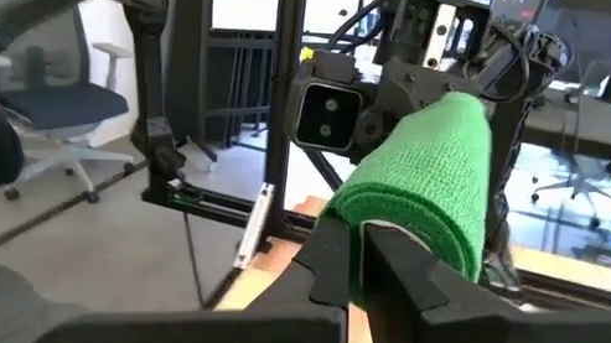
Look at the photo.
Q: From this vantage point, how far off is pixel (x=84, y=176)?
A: ~226.4 cm.
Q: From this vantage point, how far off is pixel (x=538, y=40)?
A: ~47.7 cm.
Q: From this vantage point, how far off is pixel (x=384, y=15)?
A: ~25.0 cm.
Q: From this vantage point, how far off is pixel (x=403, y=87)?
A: ~21.8 cm.
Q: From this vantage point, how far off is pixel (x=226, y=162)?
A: ~279.8 cm.
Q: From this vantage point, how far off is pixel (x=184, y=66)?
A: ~283.1 cm.
